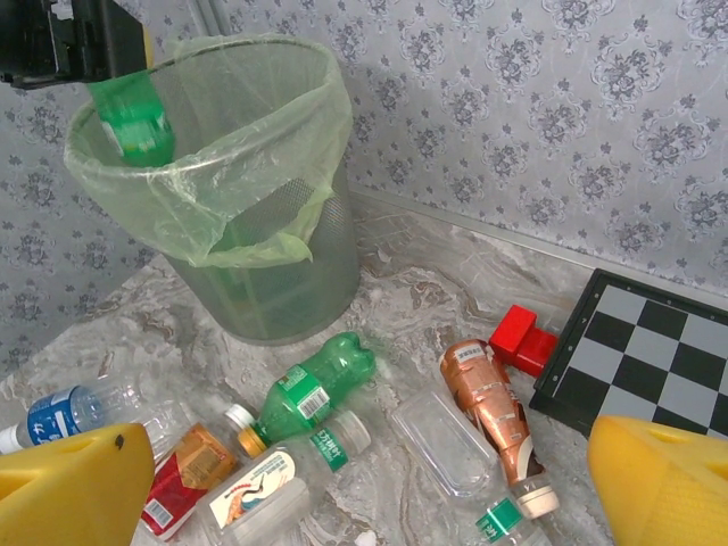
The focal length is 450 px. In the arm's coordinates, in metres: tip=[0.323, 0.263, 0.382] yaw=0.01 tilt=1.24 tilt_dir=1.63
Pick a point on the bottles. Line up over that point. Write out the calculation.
Bottles: at (311, 387)
Going straight down, the gripper lands: below the picture
Gap right in the picture ≈ -0.103 m
Gap up in the picture ≈ 0.199 m
Picture right, in the arm's axes = (cos(yaw), sin(yaw)) = (cos(0.01), sin(0.01)) = (1.000, 0.010)
Picture up, in the arm's axes = (-sin(yaw), cos(yaw)) = (-0.010, 1.000)
Move = gap right · picture right + gap up · picture up = -0.103 · (1.000, 0.010) + 0.199 · (-0.010, 1.000) = (-0.105, 0.198) m
Goal = tip + move = (0.323, 0.263) + (-0.105, 0.198) = (0.218, 0.461) m
Distance to move = √((-0.105)² + 0.198²) = 0.224 m
Lined up already (within 0.02 m)? 0.224 ≥ 0.02, so no
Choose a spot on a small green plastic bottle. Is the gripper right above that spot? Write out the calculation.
Small green plastic bottle: at (127, 114)
Going straight down, the gripper lands: below the picture
Gap right in the picture ≈ -0.227 m
Gap up in the picture ≈ 0.353 m
Picture right, in the arm's axes = (cos(yaw), sin(yaw)) = (cos(0.01), sin(0.01)) = (1.000, 0.010)
Picture up, in the arm's axes = (-sin(yaw), cos(yaw)) = (-0.010, 1.000)
Move = gap right · picture right + gap up · picture up = -0.227 · (1.000, 0.010) + 0.353 · (-0.010, 1.000) = (-0.231, 0.351) m
Goal = tip + move = (0.323, 0.263) + (-0.231, 0.351) = (0.092, 0.614) m
Distance to move = √((-0.231)² + 0.351²) = 0.420 m
Lined up (within 0.02 m)? 0.420 ≥ 0.02, so no
